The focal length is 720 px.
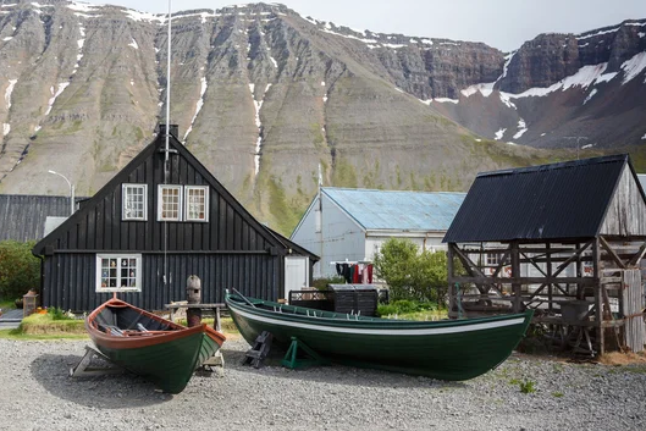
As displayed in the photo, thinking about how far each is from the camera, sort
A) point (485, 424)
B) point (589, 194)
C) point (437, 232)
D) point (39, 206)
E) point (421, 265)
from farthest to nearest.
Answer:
point (39, 206), point (437, 232), point (421, 265), point (589, 194), point (485, 424)

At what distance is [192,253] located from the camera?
26906mm

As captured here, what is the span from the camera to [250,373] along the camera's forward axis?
17196 millimetres

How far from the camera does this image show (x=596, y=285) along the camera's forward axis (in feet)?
63.0

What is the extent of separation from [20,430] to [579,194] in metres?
15.5

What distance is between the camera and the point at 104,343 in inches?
608

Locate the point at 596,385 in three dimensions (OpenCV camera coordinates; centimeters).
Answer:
(618, 384, 1610)

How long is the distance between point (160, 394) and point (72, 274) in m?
12.5

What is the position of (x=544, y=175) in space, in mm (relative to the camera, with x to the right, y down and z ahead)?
(6749, -1230, 21851)

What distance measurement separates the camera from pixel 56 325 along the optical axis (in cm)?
2277

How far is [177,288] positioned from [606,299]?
14975 mm

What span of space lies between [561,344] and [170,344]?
39.8ft

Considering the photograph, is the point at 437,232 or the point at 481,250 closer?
the point at 481,250

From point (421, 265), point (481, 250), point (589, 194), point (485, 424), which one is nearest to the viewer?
point (485, 424)

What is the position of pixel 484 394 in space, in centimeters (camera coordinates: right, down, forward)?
(345, 384, 1527)

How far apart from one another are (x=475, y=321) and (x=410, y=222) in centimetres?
2474

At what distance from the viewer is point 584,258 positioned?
2256 cm

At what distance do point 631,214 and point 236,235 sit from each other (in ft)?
46.1

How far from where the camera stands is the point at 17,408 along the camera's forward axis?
13589 mm

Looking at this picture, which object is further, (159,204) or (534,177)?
(159,204)

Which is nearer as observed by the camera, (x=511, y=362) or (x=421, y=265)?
(x=511, y=362)

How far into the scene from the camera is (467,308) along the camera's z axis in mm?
24103

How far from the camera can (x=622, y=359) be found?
754 inches
